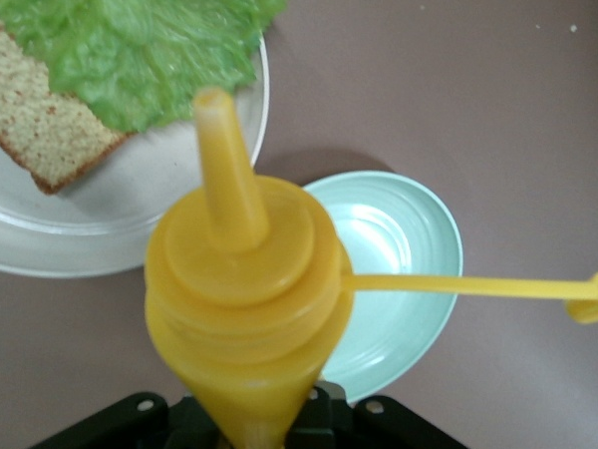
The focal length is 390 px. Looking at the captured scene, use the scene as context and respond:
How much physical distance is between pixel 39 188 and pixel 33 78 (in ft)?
0.177

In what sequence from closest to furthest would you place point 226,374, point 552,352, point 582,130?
point 226,374
point 582,130
point 552,352

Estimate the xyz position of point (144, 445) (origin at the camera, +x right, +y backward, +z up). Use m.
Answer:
(-0.042, -0.104, -0.060)

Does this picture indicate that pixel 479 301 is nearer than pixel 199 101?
No

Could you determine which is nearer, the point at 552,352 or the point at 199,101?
the point at 199,101

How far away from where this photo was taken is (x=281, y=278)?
0.082 meters

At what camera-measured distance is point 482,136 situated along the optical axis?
30.3cm

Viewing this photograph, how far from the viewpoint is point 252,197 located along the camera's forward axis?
8.4 cm

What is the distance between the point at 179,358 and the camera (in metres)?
0.079

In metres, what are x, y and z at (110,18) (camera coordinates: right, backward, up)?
(-0.074, -0.150, 0.081)

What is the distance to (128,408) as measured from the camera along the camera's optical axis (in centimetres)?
10.7

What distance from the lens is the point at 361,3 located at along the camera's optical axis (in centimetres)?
23.5

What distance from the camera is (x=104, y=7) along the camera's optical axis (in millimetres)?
148

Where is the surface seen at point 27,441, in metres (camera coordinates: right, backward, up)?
(-0.189, -0.267, -0.151)

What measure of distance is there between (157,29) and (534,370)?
513mm

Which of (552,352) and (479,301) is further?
(552,352)

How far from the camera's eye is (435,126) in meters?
0.284

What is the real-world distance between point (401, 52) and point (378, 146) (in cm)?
6.3

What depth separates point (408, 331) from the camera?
0.333 metres

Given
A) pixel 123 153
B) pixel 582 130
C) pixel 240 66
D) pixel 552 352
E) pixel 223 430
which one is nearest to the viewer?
pixel 223 430

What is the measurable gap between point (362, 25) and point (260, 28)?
7.9 cm

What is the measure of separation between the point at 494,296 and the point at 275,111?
0.290 metres

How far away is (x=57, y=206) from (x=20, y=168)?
2.6 cm
